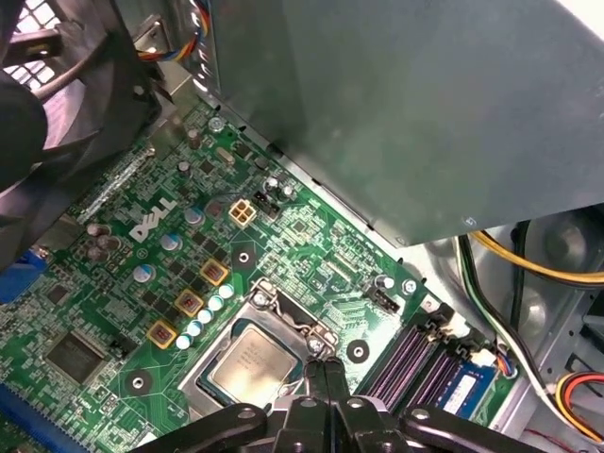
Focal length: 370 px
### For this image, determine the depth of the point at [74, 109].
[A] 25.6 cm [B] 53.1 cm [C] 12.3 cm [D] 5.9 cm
C

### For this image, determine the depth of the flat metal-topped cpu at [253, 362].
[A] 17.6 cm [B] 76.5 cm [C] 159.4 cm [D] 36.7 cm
A

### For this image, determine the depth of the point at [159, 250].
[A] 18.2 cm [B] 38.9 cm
A

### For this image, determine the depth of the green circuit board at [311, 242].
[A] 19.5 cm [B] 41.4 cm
A

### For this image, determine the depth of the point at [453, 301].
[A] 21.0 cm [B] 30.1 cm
A

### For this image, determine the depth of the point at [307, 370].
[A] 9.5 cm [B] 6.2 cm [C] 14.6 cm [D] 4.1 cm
C

